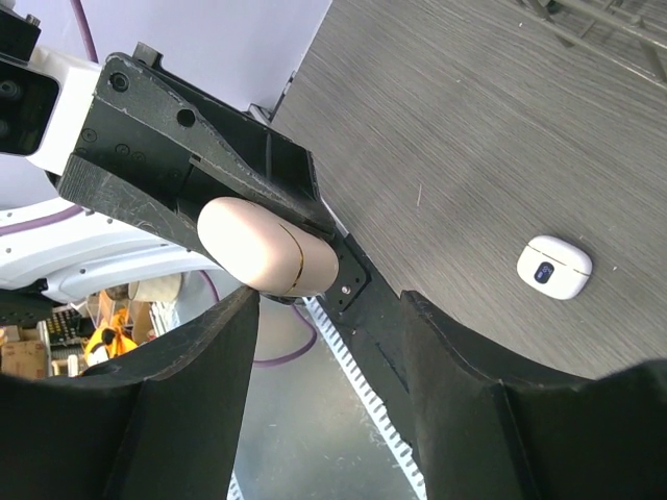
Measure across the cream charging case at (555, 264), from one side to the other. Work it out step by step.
Physical span ~ 4.4 cm
Opposite edges: (540, 291), (567, 243)
Span in the image = sqrt((567 - 540)**2 + (291 - 243)**2) = 55 px
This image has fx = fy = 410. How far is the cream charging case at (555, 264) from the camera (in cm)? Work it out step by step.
Depth = focal length * physical span / span in the image = 410 * 4.4 / 55 = 32.8 cm
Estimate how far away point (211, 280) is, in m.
0.758
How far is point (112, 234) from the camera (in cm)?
34.7
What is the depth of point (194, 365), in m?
0.082
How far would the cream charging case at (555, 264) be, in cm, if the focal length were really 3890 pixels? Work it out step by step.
Depth = focal length * physical span / span in the image = 3890 * 4.4 / 55 = 311.2 cm
